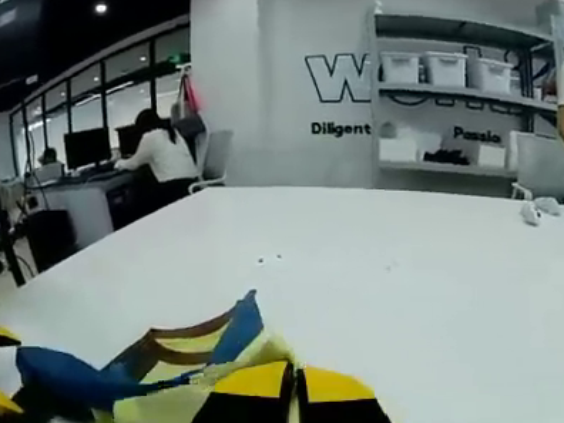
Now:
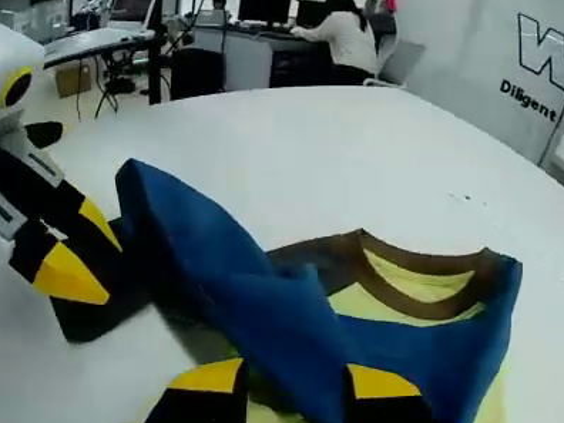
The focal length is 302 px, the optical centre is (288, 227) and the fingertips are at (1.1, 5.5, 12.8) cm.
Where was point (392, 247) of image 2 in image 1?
[176, 329]
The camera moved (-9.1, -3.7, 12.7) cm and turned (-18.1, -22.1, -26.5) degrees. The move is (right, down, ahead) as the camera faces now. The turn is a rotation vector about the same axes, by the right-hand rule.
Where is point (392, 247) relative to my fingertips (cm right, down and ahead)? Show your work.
In image 1: (176, 329)
Lens distortion: too large to triangulate
Depth ≈ 26.5 cm
Right of the camera ≈ 9.5 cm
Down from the camera ≈ 1.8 cm
From the fingertips = (right, down, depth) − fingertips = (9.5, 1.8, 26.5) − (1.1, 5.5, 12.8) = (8.4, -3.7, 13.7) cm
Between the fingers? no
